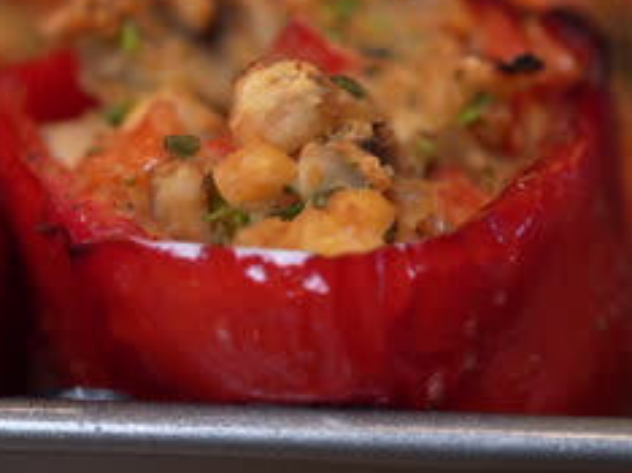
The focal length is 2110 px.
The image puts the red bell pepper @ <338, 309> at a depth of 25.4 cm.
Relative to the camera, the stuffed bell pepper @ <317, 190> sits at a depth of 26.2 cm.
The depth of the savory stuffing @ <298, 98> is 26.4 cm.
